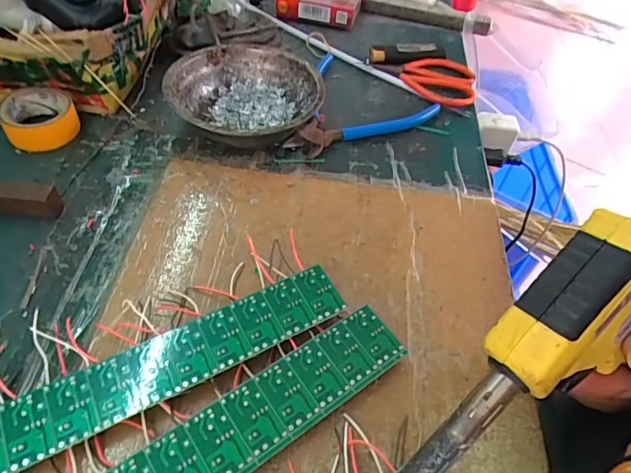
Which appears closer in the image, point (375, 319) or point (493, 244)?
point (375, 319)

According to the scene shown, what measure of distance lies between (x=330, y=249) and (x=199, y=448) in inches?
6.05

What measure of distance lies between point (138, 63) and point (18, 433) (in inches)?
12.06

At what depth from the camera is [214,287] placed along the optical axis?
0.31m

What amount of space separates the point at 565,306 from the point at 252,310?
166 mm

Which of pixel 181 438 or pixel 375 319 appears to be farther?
pixel 375 319

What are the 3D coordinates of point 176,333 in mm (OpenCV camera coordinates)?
(-77, 54, 268)

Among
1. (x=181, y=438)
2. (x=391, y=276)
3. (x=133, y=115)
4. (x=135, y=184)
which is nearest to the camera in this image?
(x=181, y=438)

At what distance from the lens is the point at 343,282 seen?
0.32 metres

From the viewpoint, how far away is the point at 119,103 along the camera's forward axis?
0.40m

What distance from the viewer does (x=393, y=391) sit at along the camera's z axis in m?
0.27

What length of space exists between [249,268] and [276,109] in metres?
0.17

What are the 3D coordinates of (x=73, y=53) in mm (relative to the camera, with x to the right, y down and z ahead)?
(-186, -141, 366)

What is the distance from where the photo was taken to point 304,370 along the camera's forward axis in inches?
10.39

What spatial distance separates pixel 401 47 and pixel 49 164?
1.170 feet

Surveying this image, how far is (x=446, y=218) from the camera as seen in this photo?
364mm

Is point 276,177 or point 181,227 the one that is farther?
point 276,177

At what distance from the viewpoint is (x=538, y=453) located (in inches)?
10.15

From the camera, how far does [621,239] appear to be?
187 millimetres

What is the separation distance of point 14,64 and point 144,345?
0.27m

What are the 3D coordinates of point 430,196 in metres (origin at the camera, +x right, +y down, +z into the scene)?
(0.092, -0.032, 0.378)

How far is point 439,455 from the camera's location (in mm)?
187

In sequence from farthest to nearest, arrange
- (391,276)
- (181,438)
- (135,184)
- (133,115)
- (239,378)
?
(133,115) → (135,184) → (391,276) → (239,378) → (181,438)
